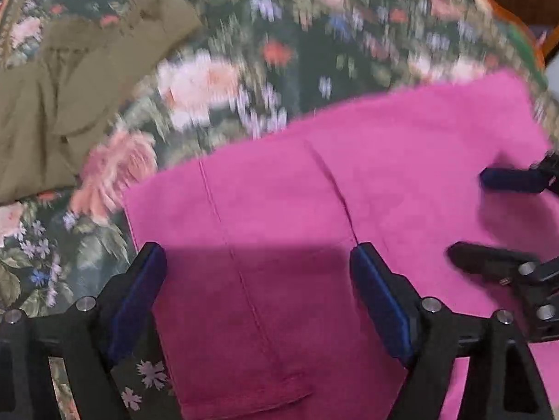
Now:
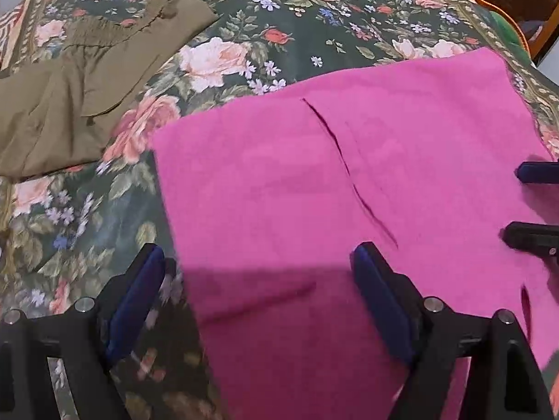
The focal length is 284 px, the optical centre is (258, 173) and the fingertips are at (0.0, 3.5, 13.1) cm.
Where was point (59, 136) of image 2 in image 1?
[31, 158]
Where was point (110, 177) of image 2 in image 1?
[78, 237]
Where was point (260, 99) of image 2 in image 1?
[255, 144]
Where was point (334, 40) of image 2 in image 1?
[345, 59]
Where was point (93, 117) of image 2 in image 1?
[67, 137]
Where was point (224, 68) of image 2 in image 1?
[212, 96]
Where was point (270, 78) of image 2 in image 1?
[267, 110]
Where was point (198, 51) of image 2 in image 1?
[182, 72]
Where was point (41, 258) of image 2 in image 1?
[19, 294]
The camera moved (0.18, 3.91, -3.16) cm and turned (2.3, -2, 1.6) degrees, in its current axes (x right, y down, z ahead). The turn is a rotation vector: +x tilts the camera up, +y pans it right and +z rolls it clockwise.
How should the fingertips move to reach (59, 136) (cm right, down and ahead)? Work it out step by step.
Same point in image 1: (31, 158)
Lens distortion: too large to triangulate
Depth by eye ≈ 24.0 cm
Right of the camera ≈ -20.8 cm
Down from the camera ≈ -3.9 cm
Offset = (right, down, depth) - fingertips = (-20.8, -3.9, 24.0) - (0.0, 3.5, 13.1) = (-20.8, -7.4, 10.9) cm
Between the fingers? no
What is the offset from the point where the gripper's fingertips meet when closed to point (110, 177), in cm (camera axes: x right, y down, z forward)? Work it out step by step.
Same point in image 1: (78, 237)
Lens distortion: too large to triangulate
Depth by eye ≈ 15.5 cm
Right of the camera ≈ -9.0 cm
Down from the camera ≈ 0.2 cm
Offset = (right, down, depth) - fingertips = (-9.0, 0.2, 15.5) - (0.0, 3.5, 13.1) = (-9.0, -3.3, 2.4) cm
Between the fingers? no
